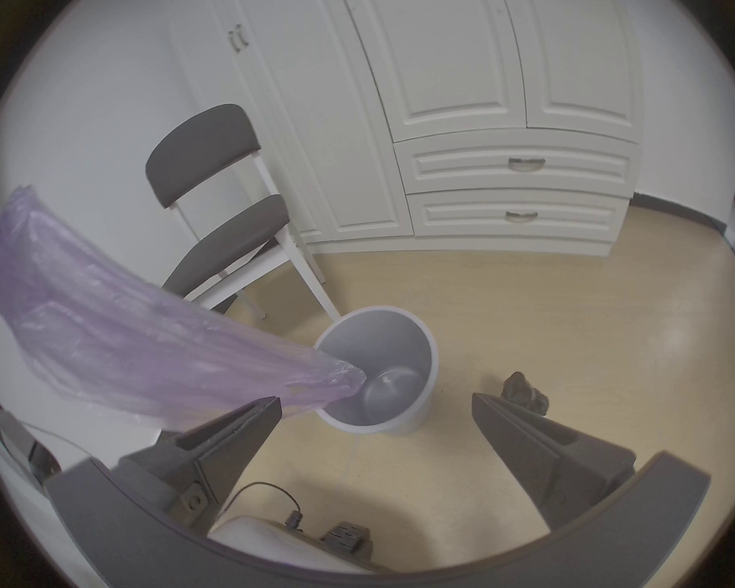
From the camera, how far is the surface at (384,277)? Use m. Number only.

0.823

Checking: how far is the surface at (285,189) from my camera right now? Use m. Number only.

0.848

Is the separation between the surface at (337,126) and the camera under 1.2 meters?

Yes

For this image, is the camera closer to the surface at (282,213) or not, when compared with the surface at (338,279)?

Yes

